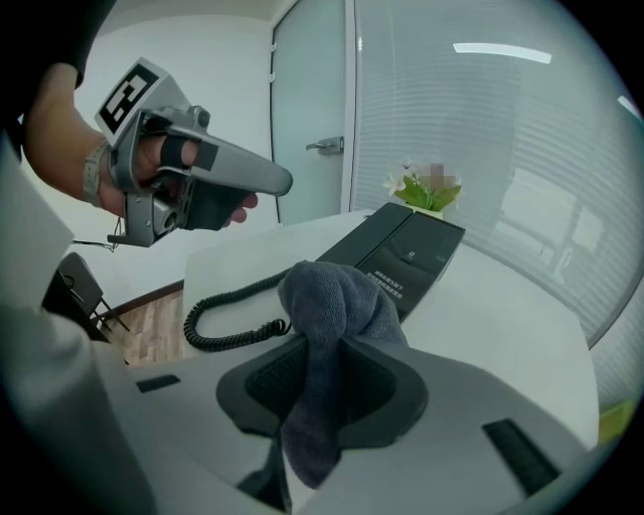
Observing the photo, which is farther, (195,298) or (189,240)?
(189,240)

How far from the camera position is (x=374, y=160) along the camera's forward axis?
50.5cm

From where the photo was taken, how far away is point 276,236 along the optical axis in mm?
340

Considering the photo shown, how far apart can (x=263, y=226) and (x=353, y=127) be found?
1.186 meters

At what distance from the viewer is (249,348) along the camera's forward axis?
0.242 feet

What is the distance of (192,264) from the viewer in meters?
0.236

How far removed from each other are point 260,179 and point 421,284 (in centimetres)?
16.3

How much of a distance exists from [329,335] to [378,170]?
0.598 m

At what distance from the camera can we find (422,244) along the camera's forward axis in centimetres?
15.2

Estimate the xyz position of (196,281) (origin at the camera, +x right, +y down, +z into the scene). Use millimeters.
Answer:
(-199, 38, 199)

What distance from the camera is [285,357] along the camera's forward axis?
7.3 centimetres

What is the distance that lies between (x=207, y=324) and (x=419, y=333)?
23.6 centimetres

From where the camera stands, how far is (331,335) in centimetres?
9.6

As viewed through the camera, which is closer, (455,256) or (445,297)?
(445,297)

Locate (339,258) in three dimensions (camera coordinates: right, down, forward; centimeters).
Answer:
(2.0, 0.1, 17.2)

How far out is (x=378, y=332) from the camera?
10.2 centimetres

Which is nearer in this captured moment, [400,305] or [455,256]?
[400,305]

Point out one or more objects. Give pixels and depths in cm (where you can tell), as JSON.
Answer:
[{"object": "phone", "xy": [409, 247], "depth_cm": 15.5}, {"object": "cloth", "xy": [331, 301]}]
